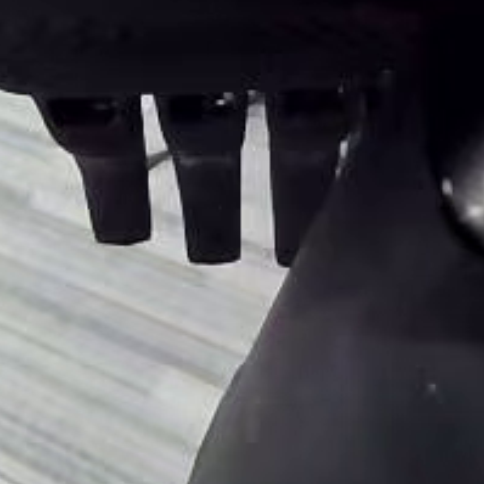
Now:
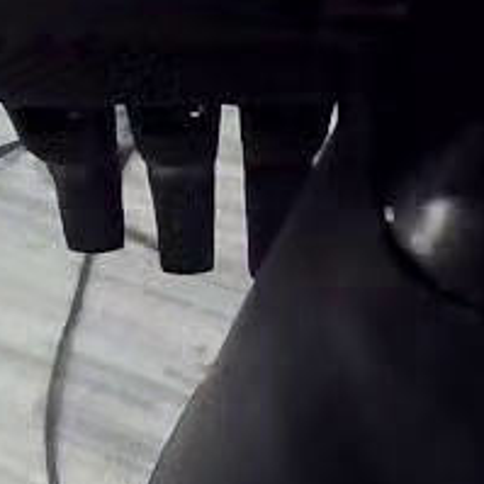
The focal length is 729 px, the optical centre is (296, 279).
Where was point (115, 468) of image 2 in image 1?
hidden
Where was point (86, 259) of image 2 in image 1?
hidden
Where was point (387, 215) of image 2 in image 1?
on the gripper
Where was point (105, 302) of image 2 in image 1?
hidden
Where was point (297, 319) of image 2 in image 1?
on the gripper
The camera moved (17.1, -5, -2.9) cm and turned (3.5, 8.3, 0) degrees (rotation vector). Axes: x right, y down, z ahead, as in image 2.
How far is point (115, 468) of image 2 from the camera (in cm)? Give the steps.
Same point in image 1: hidden, so can't triangulate
Depth by eye ≈ 65.8 cm
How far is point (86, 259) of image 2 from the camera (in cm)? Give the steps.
Same point in image 1: hidden, so can't triangulate
Depth by eye ≈ 74.5 cm
